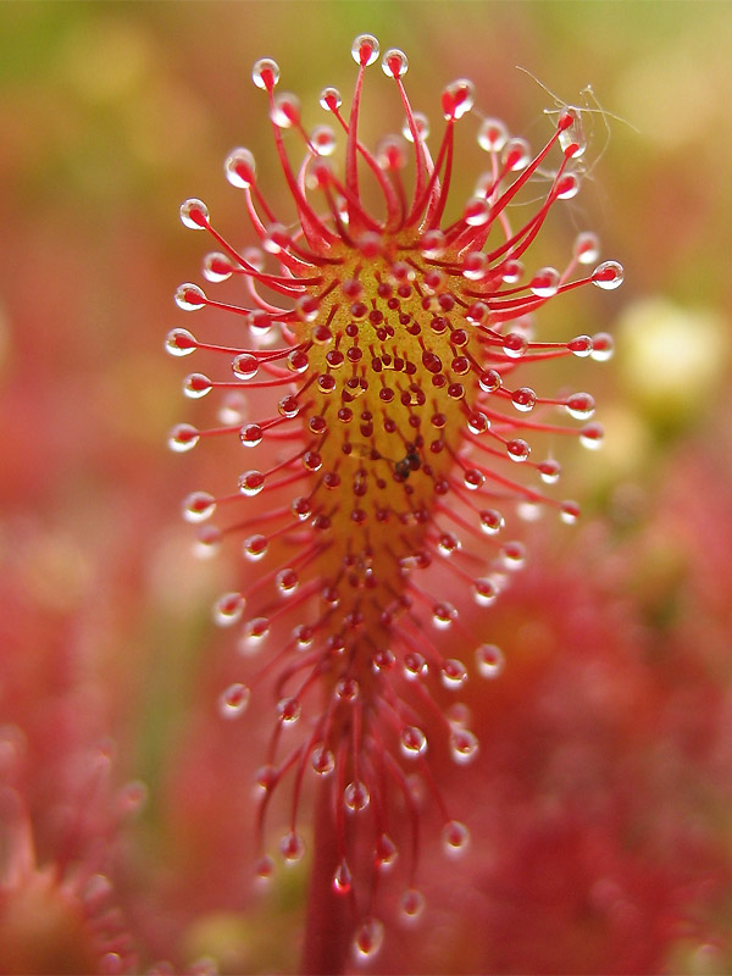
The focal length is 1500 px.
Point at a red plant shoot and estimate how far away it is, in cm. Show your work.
Position in the image: (380, 452)
Endpoints: (358, 957), (401, 56)
Size in the image = √((401 − 358)² + (957 − 56)²) = 902 px
True size ≈ 2.4 cm
Depth = focal length × true size ÷ size in the image = 1500 × 2.4 ÷ 902 = 4.0 cm
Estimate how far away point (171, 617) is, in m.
0.055
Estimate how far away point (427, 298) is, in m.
0.038
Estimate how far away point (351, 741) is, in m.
0.041
